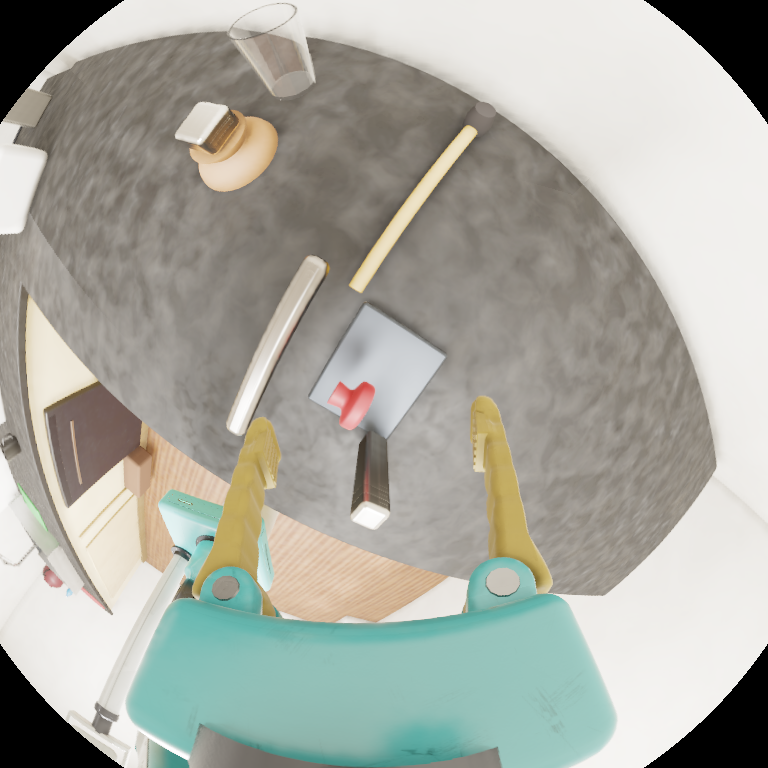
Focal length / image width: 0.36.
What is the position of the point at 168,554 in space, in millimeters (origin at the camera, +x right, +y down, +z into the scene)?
(-2137, 1690, 1815)

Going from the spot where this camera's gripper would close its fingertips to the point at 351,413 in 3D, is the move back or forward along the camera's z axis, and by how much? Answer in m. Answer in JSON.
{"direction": "forward", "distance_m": 0.044}

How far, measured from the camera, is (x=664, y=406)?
34.6cm

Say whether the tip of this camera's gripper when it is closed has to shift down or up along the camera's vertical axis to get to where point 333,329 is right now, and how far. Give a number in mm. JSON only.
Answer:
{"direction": "up", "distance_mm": 90}

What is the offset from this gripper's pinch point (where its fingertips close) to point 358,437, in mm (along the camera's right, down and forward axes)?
(-24, 38, 171)

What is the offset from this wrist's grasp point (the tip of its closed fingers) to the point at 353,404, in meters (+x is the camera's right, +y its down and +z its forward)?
(-0.016, -0.013, 0.044)

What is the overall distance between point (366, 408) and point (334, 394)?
0.029 m

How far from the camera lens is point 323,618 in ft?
6.745

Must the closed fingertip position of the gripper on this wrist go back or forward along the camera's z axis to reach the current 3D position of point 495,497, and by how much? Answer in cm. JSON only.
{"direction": "back", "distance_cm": 8.2}

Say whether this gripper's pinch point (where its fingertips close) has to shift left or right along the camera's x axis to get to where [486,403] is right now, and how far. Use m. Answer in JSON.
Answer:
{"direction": "right", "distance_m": 0.068}

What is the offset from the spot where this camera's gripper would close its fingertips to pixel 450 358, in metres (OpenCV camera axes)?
(0.084, -0.059, 0.140)

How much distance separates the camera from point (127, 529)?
4.483 feet

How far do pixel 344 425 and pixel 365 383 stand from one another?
0.039m

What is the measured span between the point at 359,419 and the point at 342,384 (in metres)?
0.034

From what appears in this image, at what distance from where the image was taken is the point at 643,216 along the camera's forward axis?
0.213 metres

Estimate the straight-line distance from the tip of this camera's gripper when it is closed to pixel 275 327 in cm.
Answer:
11.1

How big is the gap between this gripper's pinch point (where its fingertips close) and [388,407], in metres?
0.146

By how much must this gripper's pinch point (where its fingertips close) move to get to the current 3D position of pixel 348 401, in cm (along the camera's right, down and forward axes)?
(-2.1, -1.5, 5.3)

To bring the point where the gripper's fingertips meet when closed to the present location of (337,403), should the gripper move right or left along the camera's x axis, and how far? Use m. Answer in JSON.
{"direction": "left", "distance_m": 0.031}

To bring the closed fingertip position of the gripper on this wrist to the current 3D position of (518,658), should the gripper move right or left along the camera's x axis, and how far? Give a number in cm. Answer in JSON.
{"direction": "right", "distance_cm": 3.2}
